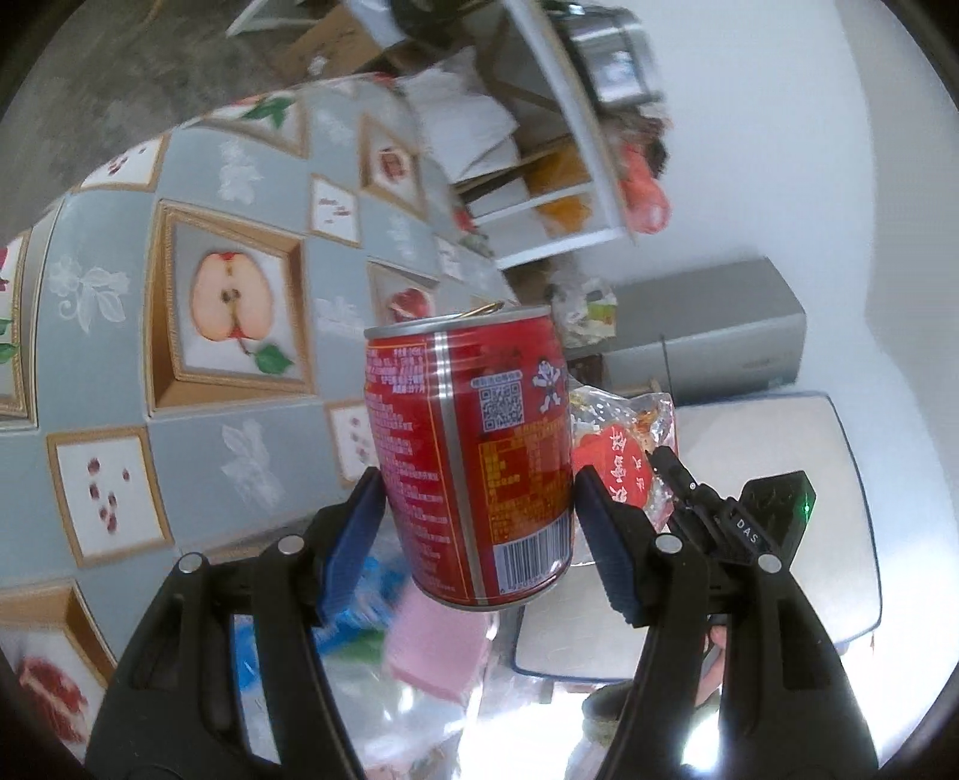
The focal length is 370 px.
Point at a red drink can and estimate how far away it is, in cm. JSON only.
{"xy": [471, 444], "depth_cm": 9.0}
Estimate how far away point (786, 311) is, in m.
1.46
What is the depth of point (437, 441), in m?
0.09
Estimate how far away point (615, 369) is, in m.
1.98
